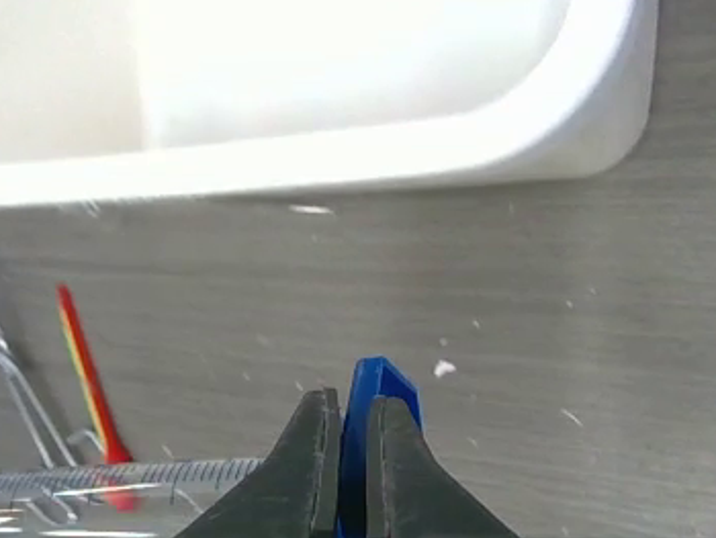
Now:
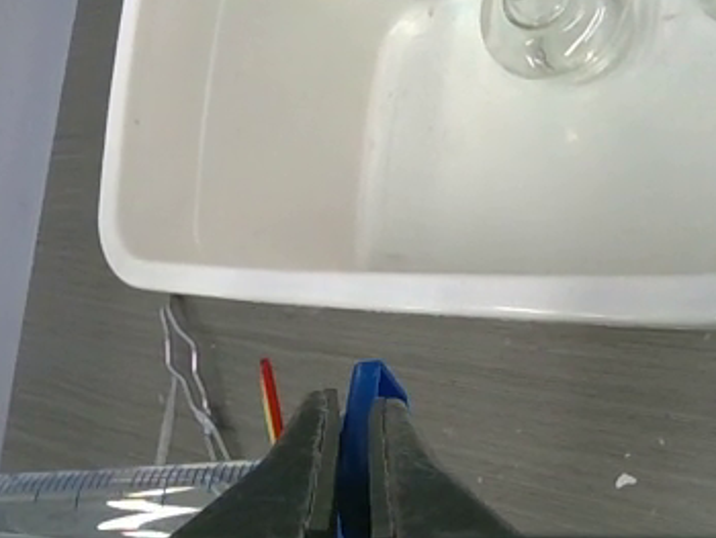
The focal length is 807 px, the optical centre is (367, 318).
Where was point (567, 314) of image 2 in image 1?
[325, 174]
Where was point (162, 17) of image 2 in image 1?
out of view
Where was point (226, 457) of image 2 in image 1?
[33, 397]
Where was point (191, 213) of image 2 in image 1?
out of view
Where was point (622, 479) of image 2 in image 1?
[441, 367]
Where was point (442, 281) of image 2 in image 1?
[190, 154]
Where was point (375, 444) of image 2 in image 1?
on the gripper
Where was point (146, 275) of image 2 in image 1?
out of view
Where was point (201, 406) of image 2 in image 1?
out of view
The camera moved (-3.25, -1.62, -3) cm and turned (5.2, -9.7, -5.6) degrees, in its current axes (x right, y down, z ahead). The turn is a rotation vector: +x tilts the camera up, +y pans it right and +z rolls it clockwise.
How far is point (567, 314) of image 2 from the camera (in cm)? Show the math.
Match in image 1: (325, 174)
Lens distortion: small
Without the rotation = (325, 174) rotated by (-5.2, 9.7, 5.6) degrees = (472, 251)
Shift in x = 472 − 567 = -95 px
Pixels from centre = 472 − 367 = 105 px
Depth = (focal length × move right − pixels from centre × move ahead) ÷ shift = (807 × (-3.25) − 105 × (-3)) ÷ (-95) = (-2622.75 − (-315)) ÷ (-95) = -2307.75 ÷ (-95) = 24.3 cm
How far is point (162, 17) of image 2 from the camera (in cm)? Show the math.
Match in image 1: out of view, so can't triangulate
Estimated depth ≈ 40.6 cm
